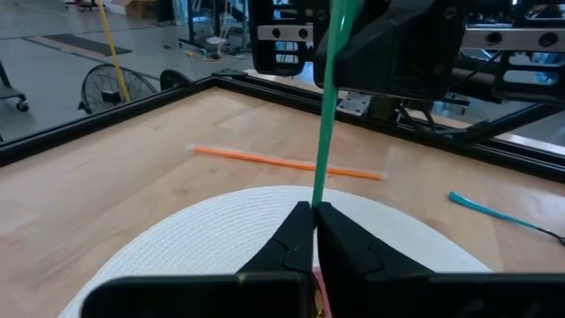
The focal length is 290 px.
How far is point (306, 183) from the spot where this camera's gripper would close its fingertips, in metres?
0.262

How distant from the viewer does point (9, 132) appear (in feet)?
6.502

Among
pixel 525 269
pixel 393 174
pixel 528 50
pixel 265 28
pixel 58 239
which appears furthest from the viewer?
pixel 393 174

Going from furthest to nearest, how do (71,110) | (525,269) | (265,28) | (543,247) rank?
(71,110) > (543,247) > (525,269) > (265,28)

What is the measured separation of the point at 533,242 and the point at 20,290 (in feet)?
1.609

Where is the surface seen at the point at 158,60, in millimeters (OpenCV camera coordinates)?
(-1709, -1371, 3841)

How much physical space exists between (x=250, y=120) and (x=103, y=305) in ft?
1.611

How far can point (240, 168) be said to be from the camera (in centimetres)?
38.2

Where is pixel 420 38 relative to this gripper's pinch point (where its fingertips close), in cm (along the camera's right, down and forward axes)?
(5.6, -7.9, 2.9)

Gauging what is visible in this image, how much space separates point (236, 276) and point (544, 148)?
28.14 inches

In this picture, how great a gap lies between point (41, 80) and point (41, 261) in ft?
11.497

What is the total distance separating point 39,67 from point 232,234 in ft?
13.246

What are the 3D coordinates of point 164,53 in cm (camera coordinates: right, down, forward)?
(-177.7, -160.4, 420.0)

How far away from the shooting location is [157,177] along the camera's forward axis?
346 mm

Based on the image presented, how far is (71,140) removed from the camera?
39.3cm

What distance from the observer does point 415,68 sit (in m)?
0.145

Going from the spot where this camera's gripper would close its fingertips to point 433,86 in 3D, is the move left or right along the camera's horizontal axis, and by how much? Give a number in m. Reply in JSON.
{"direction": "right", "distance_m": 0.066}

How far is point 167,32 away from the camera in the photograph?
5.174 meters

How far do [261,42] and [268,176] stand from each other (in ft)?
0.664

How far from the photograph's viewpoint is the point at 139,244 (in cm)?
25.6

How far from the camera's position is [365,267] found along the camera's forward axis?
61 millimetres

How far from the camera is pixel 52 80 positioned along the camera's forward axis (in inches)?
111.73

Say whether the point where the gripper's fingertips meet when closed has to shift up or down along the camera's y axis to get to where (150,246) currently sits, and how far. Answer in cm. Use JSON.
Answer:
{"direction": "down", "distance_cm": 5.6}

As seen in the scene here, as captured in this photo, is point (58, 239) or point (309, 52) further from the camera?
point (58, 239)

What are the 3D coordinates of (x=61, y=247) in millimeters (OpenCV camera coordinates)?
(-195, 75, 247)

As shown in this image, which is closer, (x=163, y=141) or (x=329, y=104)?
(x=329, y=104)

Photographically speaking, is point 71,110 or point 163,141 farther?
point 71,110
